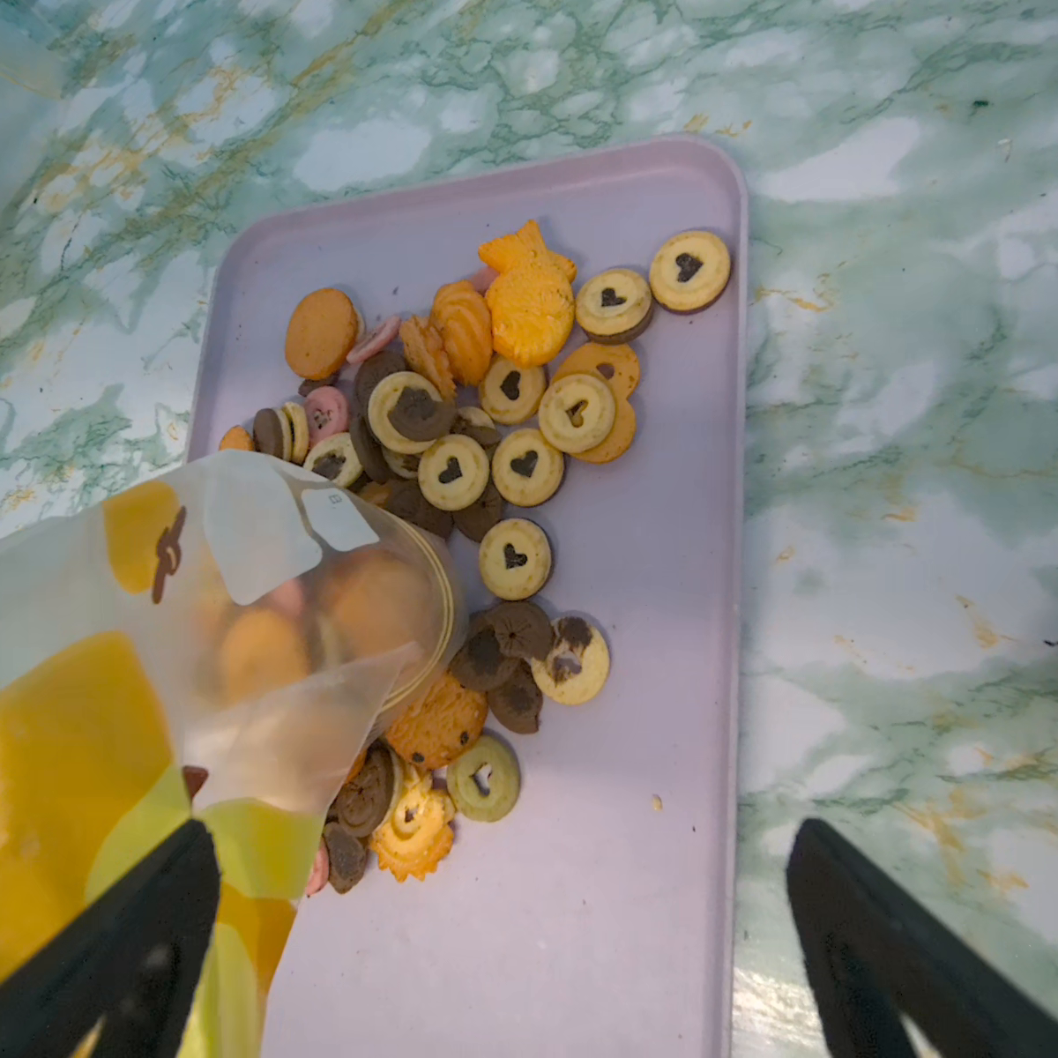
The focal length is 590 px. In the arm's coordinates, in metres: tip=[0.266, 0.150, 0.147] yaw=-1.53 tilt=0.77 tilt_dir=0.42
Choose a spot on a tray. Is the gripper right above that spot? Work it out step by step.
Tray: pixel (614, 914)
Spot straight below the gripper: (610, 753)
Error right in the picture ≈ 0.000 m
Error up in the picture ≈ -0.051 m
Picture right, in the arm's axes = (cos(yaw), sin(yaw)) = (cos(-1.53), sin(-1.53)) = (0.041, -0.999)
Picture up, in the arm's axes = (-sin(yaw), cos(yaw)) = (0.999, 0.041)
Move = error right × picture right + error up × picture up = 0.000 × (0.041, -0.999) + (-0.051) × (0.999, 0.041) = (-0.051, -0.002) m
Target = tip + move = (0.266, 0.150) + (-0.051, -0.002) = (0.215, 0.148) m
Length of the move = √((-0.051)² + (-0.002)²) = 0.051 m
Lined up (within 0.02 m)? 0.051 ≥ 0.02, so no
